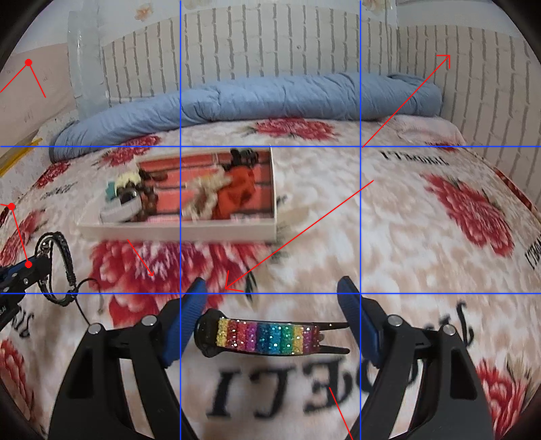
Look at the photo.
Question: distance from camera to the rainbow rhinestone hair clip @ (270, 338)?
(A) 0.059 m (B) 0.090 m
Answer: B

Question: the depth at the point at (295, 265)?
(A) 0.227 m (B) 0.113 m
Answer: A

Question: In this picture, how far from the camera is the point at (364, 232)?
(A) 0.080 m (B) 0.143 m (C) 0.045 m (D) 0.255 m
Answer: D

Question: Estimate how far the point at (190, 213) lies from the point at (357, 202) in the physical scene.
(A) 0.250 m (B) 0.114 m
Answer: A

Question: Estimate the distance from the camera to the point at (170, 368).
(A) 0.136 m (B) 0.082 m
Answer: A

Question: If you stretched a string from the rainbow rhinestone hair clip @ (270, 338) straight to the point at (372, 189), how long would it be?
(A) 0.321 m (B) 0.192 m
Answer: A

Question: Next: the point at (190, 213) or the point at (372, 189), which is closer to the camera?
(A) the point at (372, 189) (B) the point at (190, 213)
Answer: B

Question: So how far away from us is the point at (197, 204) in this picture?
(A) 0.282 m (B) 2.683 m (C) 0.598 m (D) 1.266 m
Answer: A

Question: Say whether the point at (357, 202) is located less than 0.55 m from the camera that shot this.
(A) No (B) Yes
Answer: B

